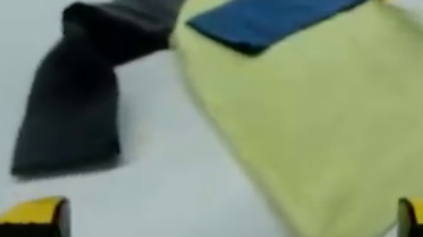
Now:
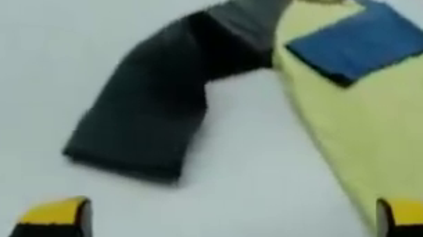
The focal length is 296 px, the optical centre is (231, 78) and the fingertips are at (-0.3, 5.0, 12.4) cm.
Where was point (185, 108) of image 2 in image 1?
[98, 97]
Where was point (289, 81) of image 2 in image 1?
[183, 59]
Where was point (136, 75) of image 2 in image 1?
[55, 74]
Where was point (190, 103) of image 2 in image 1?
[103, 90]
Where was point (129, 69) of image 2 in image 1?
[48, 71]
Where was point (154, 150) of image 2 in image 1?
[74, 143]
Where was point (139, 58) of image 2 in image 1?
[61, 57]
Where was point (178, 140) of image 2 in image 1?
[93, 129]
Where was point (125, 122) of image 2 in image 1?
[55, 123]
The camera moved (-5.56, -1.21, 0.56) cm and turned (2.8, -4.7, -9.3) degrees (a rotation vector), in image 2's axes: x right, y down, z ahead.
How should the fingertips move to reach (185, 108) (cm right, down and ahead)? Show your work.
In image 1: (98, 97)
Lens distortion: too large to triangulate
Depth by eye ≈ 22.6 cm
Right of the camera = (x − centre x) × depth ÷ focal length = (185 − 231) × 22.6 ÷ 296 = -3.5 cm
Down from the camera = (y − centre y) × depth ÷ focal length = (108 − 78) × 22.6 ÷ 296 = 2.3 cm
Offset = (right, down, depth) − fingertips = (-3.5, 2.3, 22.6) − (-0.3, 5.0, 12.4) = (-3.2, -2.7, 10.2) cm
Between the fingers? no
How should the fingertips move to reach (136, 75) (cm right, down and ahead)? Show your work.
In image 1: (55, 74)
Lens distortion: too large to triangulate
Depth by eye ≈ 24.3 cm
Right of the camera ≈ -8.1 cm
Down from the camera ≈ -0.3 cm
Offset = (right, down, depth) − fingertips = (-8.1, -0.3, 24.3) − (-0.3, 5.0, 12.4) = (-7.8, -5.3, 11.9) cm
Between the fingers? no
